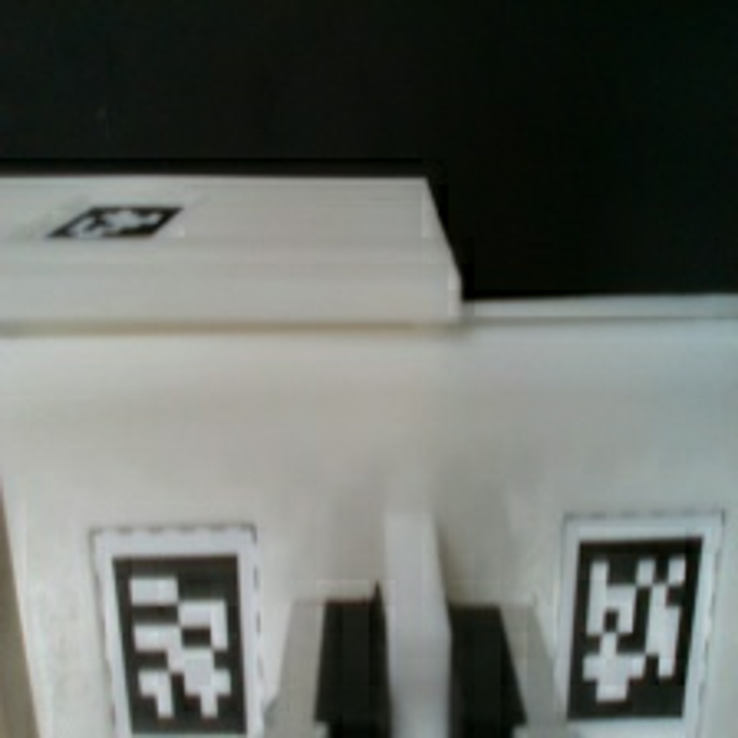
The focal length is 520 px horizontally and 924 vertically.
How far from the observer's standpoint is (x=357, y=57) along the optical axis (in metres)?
0.124

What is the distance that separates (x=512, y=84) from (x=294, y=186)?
5.5cm

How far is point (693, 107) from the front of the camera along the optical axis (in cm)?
12.3

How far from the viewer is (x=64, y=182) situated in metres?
0.132

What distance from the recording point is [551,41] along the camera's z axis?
0.399 ft

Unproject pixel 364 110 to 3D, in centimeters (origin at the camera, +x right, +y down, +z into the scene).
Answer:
(-0.2, -3.4, 12.6)

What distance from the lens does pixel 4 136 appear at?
130mm

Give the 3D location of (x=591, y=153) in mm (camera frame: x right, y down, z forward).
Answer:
(52, -28, 126)

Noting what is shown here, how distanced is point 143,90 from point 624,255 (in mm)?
120

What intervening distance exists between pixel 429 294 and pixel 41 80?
0.108 meters

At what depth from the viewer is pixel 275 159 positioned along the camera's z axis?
0.129 m

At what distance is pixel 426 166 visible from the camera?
128mm

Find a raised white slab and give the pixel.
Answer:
[232, 281]

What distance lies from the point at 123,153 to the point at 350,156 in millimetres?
57

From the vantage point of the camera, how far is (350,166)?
130mm
